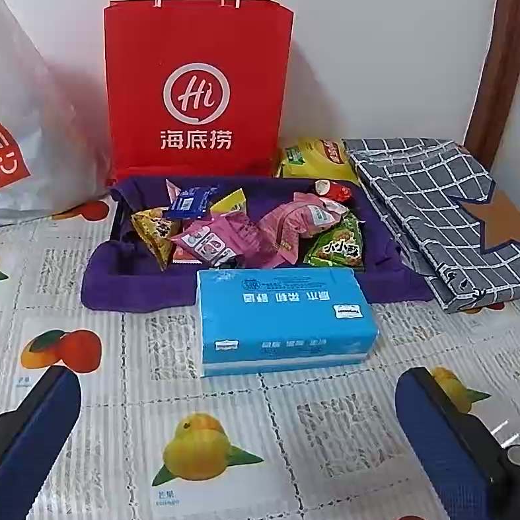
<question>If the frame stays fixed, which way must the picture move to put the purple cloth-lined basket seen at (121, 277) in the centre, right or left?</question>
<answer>right</answer>
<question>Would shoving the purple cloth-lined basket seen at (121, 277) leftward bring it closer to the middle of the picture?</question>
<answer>no</answer>
